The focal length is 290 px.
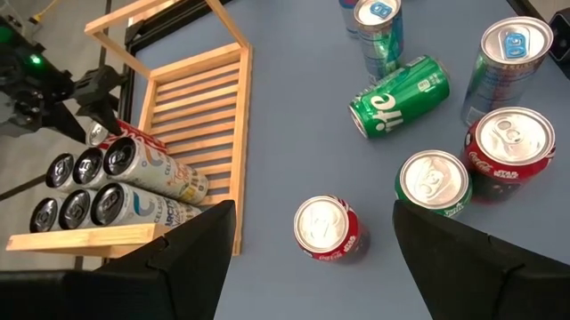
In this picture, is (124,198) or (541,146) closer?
(541,146)

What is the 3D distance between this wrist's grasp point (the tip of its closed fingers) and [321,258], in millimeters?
186

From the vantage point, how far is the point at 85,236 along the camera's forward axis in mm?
321

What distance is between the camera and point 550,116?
1.121 ft

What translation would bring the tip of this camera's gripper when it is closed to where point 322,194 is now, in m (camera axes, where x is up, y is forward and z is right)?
(-0.027, 0.309, 0.041)

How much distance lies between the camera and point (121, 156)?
1.201 feet

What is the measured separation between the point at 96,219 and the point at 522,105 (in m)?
0.539

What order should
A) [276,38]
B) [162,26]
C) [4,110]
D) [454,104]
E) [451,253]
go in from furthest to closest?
[162,26]
[276,38]
[454,104]
[4,110]
[451,253]

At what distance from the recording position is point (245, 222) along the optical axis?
0.446 metres

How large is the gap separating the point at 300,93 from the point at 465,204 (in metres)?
0.318

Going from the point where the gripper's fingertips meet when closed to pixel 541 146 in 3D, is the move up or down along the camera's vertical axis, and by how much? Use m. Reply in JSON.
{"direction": "up", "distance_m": 0.032}

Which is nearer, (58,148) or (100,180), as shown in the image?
(100,180)

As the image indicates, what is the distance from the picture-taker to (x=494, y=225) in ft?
1.078

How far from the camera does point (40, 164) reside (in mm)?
1989

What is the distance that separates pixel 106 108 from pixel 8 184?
7.852 feet

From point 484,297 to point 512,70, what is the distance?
277 millimetres

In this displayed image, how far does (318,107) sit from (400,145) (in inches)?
5.70

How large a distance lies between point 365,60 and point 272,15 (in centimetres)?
29.0

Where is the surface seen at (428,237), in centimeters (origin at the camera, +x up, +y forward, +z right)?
(-2.2, 8.3, 4.1)

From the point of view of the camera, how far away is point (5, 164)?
7.028ft

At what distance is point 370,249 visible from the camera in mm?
369

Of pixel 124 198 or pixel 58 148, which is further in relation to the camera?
pixel 58 148

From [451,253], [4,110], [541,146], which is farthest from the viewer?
[4,110]

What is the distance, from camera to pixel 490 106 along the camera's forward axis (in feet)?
1.026

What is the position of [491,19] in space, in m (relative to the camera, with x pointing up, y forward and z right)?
(0.208, 0.413, 0.295)

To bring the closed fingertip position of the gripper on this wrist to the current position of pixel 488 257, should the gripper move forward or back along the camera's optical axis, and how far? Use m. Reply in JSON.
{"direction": "back", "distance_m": 0.047}

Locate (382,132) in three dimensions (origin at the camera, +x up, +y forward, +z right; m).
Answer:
(0.040, 0.381, 0.125)
